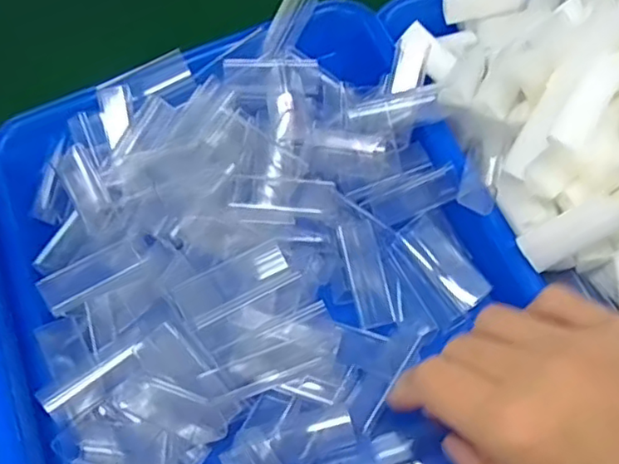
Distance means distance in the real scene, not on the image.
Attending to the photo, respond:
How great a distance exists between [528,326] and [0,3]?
3.992ft

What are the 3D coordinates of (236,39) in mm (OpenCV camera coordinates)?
(-42, -112, 389)

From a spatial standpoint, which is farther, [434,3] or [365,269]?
[434,3]

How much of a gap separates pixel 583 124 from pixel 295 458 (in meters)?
0.205

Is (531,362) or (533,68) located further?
(533,68)

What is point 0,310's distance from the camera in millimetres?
311

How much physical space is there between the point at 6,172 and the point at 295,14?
19.1 centimetres

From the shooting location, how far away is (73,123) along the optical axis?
1.202 feet

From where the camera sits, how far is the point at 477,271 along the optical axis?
0.315 metres

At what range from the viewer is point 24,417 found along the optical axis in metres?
0.280

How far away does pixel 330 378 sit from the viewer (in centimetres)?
29.3

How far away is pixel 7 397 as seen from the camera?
0.283 m

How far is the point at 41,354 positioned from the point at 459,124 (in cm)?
25.7

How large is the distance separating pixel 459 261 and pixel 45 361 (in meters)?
0.214

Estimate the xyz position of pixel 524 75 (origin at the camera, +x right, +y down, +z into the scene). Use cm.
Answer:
(11.2, -7.9, 32.7)

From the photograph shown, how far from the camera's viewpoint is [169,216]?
1.119ft

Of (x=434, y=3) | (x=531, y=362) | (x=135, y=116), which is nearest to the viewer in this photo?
(x=531, y=362)

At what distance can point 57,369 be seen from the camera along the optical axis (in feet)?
1.006

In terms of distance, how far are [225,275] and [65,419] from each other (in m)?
0.104

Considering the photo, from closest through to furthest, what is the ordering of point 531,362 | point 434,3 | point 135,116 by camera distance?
point 531,362 < point 135,116 < point 434,3

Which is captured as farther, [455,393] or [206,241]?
[206,241]

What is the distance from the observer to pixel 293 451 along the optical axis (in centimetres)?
28.1

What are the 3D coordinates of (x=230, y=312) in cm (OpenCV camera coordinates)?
(-4.0, 4.3, 32.0)
